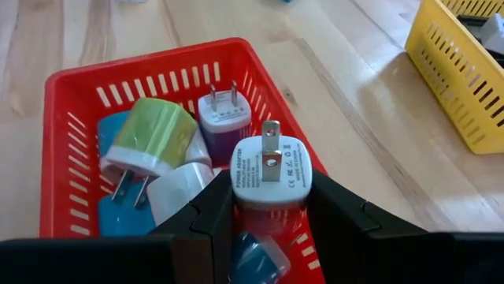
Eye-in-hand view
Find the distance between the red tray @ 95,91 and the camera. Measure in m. 0.14 m
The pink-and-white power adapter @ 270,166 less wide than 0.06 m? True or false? true
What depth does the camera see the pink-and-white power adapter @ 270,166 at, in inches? 4 in
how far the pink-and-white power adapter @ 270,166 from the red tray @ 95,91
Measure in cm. 12 cm
